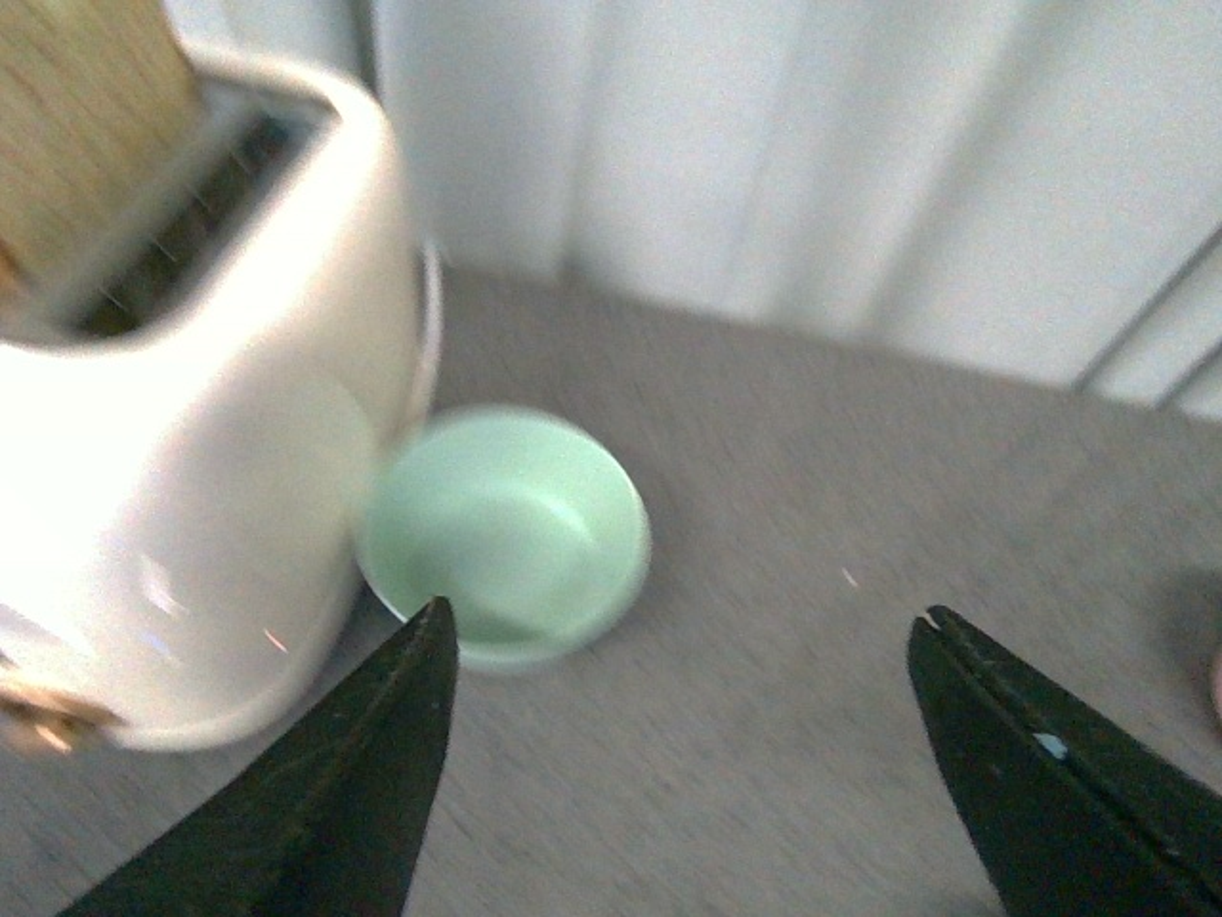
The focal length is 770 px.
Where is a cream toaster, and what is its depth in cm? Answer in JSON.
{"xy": [210, 390], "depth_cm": 19.0}
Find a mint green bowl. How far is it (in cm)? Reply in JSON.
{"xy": [503, 514], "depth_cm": 36.9}
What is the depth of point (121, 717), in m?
0.25
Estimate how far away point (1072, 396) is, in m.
0.52
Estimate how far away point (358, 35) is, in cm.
37.5
